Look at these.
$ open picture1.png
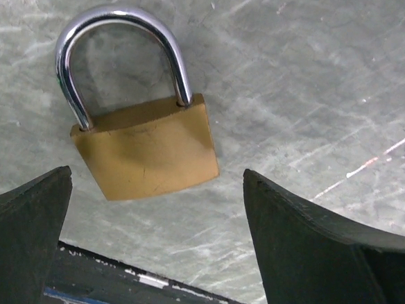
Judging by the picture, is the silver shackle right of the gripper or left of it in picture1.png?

left

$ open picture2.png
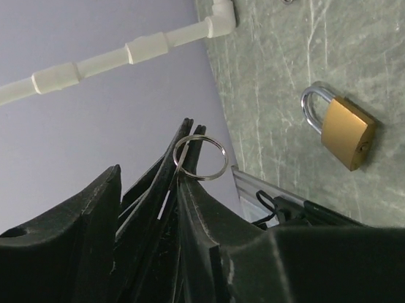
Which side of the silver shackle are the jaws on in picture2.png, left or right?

left

